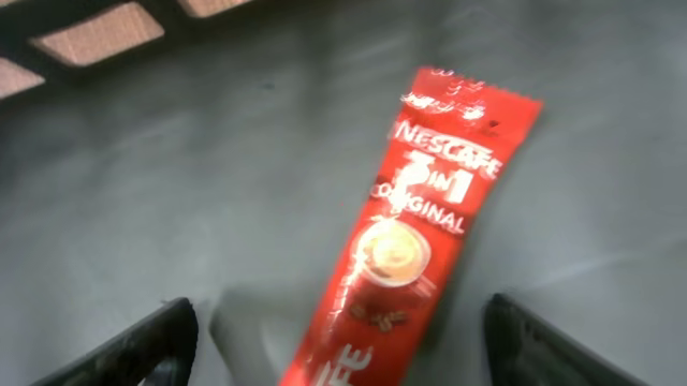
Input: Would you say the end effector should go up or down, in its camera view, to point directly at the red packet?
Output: up
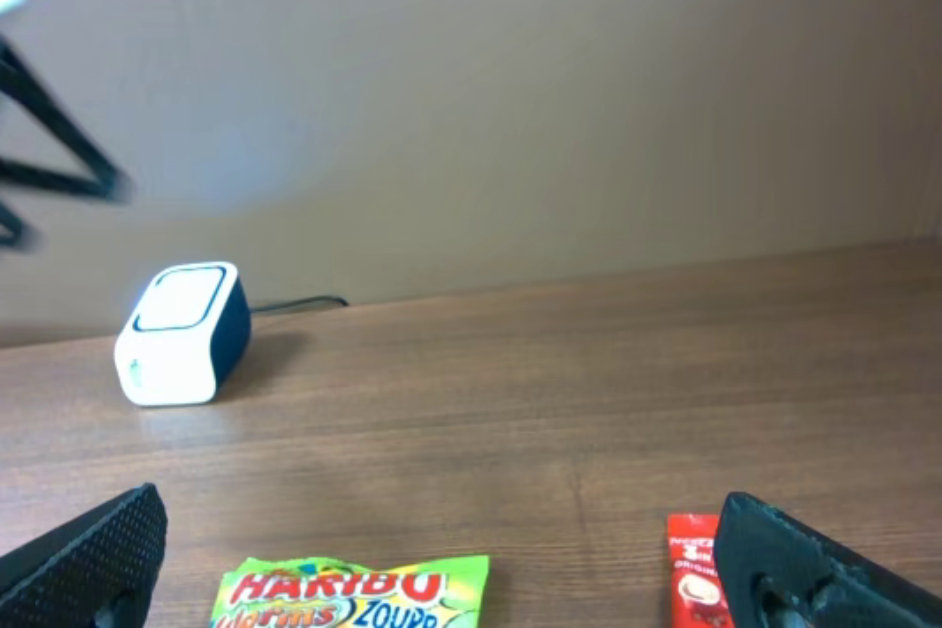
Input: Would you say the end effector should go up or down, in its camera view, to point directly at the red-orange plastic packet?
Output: down
